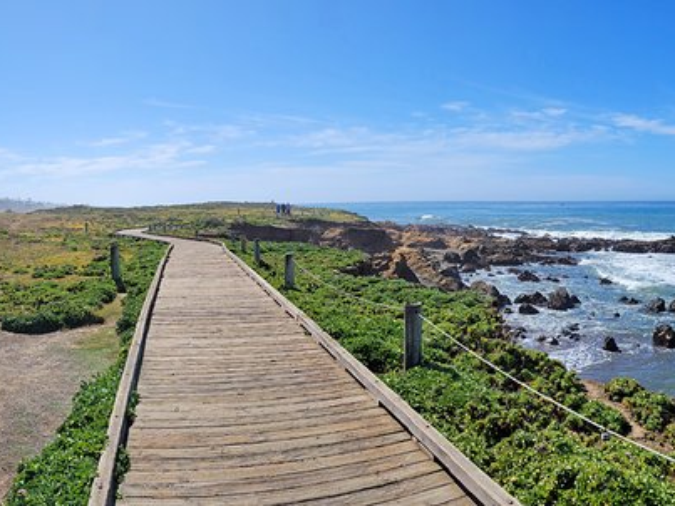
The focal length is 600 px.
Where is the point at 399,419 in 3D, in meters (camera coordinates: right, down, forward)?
(0.68, 1.86, 6.72)

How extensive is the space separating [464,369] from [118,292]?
10.9 m

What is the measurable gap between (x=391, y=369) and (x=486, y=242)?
174ft

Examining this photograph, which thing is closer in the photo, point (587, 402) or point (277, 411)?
point (277, 411)

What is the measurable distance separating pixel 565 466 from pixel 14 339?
10.3 m

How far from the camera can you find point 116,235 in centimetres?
3988

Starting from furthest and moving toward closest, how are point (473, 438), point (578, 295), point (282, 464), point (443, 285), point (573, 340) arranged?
1. point (578, 295)
2. point (443, 285)
3. point (573, 340)
4. point (473, 438)
5. point (282, 464)

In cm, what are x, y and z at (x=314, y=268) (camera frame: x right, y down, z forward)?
(-89, 59, 2180)

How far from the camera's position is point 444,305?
16.3 m

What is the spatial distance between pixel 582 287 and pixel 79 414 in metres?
33.3

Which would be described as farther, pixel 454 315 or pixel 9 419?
pixel 454 315

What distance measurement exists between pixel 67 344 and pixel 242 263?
9.23 meters

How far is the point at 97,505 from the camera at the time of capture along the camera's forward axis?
4.54 m

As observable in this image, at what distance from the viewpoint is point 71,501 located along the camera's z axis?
478cm

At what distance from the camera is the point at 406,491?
5290 mm

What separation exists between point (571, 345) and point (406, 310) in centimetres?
1313

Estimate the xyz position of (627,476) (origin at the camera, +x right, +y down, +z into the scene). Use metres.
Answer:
(2.62, 2.03, 5.62)

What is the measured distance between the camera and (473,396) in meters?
8.20

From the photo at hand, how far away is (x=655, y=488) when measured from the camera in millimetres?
5535

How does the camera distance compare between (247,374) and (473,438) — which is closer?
(473,438)

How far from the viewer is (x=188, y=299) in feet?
46.0

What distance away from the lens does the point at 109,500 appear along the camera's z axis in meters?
4.74

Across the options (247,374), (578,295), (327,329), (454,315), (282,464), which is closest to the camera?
(282,464)
